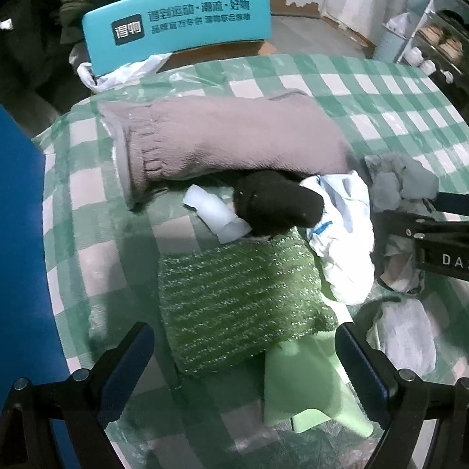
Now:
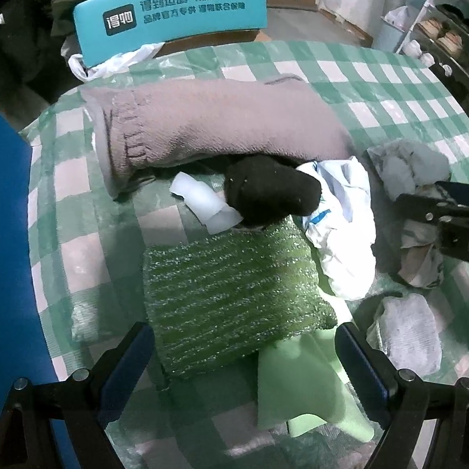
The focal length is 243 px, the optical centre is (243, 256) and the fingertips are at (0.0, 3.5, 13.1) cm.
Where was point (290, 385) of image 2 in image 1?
[295, 384]
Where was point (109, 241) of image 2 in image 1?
[125, 248]
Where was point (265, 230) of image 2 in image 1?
[272, 240]
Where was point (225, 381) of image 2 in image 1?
[234, 380]
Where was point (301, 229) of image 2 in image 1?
[305, 239]
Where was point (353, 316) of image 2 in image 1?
[354, 320]
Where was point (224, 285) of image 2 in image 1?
[235, 291]
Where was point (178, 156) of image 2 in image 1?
[192, 170]
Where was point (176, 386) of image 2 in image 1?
[188, 384]
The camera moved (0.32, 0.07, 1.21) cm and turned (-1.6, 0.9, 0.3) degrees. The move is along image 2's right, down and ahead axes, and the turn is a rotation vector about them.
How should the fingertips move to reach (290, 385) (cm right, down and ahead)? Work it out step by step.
Match in image 1: (295, 384)
Lens distortion: noticeable, but triangulation still works here
Corrected for the turn = (295, 384) rotated by (1.6, -0.9, -0.3) degrees = (291, 375)
Disparity in y = 375 − 385 = -10 px
Pixels from centre = 375 − 256 = 119 px
Depth = (focal length × move down − pixels from centre × move ahead) / disparity = (243 × 0.07 − 119 × 1.21) / (-10) = (17.01 − 143.99) / (-10) = -126.98 / (-10) = 12.7 cm
Right of the camera ≈ 2.8 cm
Down from the camera ≈ 7.6 cm
Offset = (right, down, depth) − fingertips = (2.8, 7.6, 12.7) − (0.0, 3.5, 13.1) = (2.8, 4.1, -0.4) cm
Between the fingers? no
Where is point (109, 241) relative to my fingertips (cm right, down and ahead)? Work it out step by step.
Match in image 1: (125, 248)
Lens distortion: too large to triangulate
Depth ≈ 14.2 cm
Right of the camera ≈ -8.8 cm
Down from the camera ≈ -1.0 cm
Offset = (right, down, depth) − fingertips = (-8.8, -1.0, 14.2) − (0.0, 3.5, 13.1) = (-8.8, -4.5, 1.1) cm
Between the fingers? no
